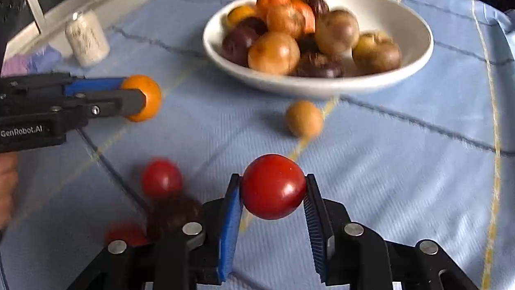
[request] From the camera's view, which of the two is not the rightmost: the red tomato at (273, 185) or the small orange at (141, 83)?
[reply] The small orange.
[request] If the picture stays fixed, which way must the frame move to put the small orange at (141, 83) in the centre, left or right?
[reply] Left.
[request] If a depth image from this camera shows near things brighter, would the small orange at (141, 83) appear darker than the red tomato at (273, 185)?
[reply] Yes.
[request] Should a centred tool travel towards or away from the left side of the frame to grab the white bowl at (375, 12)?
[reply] Away from.
